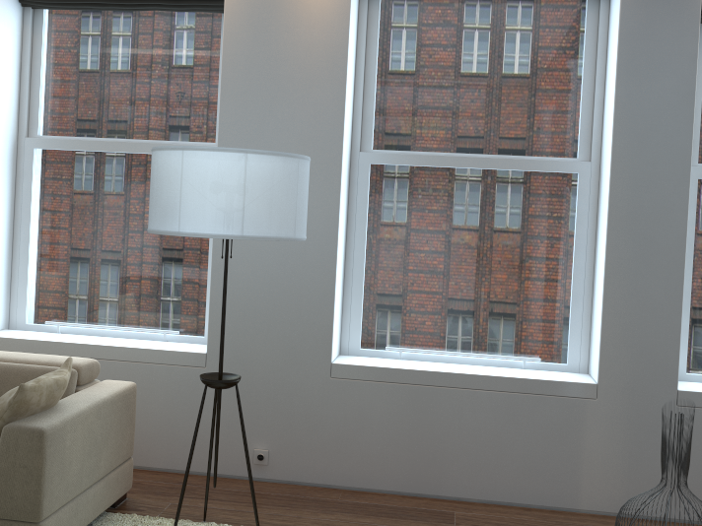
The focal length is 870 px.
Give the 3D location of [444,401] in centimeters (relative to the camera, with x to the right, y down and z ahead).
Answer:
(49, 73, 468)

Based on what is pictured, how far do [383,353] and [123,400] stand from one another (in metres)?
1.53

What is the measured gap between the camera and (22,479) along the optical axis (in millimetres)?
3423

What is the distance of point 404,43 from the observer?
4979mm

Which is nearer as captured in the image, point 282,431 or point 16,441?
point 16,441

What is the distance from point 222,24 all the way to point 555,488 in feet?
10.5

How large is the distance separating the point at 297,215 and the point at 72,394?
1.37m

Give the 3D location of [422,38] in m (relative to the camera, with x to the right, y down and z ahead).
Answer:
(0.41, -1.28, 4.97)

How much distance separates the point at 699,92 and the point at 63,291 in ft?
12.6

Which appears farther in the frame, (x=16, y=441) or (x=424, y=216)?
(x=424, y=216)

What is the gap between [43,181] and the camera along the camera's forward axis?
17.2 ft

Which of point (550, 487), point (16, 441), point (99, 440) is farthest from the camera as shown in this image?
point (550, 487)

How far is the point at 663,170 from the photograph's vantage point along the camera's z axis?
14.7 feet

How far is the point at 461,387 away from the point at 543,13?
213 centimetres

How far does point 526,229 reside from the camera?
4.91 metres

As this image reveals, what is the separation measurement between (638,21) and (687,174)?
2.71 feet

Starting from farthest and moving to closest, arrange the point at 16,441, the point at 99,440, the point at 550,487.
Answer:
1. the point at 550,487
2. the point at 99,440
3. the point at 16,441

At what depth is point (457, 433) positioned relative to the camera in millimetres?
4681

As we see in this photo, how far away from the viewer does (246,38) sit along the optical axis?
4713 millimetres

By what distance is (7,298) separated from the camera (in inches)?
208

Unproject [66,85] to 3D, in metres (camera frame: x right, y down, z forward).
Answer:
(-1.73, -1.08, 5.24)

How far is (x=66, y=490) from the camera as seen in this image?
11.9ft

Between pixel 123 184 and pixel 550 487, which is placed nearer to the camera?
pixel 550 487
